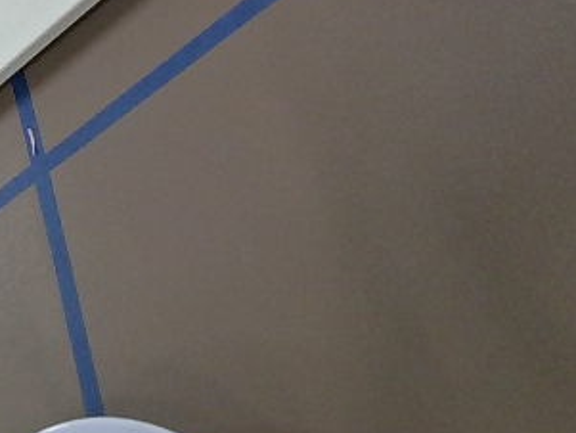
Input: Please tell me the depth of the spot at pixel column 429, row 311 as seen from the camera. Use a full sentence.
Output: The spot at pixel column 429, row 311 lies at roughly 296 mm from the camera.
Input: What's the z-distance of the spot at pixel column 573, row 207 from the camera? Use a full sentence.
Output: Seen from the camera, the spot at pixel column 573, row 207 lies at a depth of 278 mm.
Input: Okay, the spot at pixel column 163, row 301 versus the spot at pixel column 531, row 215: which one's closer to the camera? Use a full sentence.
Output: When the spot at pixel column 163, row 301 and the spot at pixel column 531, row 215 are compared by distance to the camera, the closer is the spot at pixel column 531, row 215.
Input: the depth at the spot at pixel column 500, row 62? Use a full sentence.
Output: The z-distance from the camera to the spot at pixel column 500, row 62 is 298 mm.
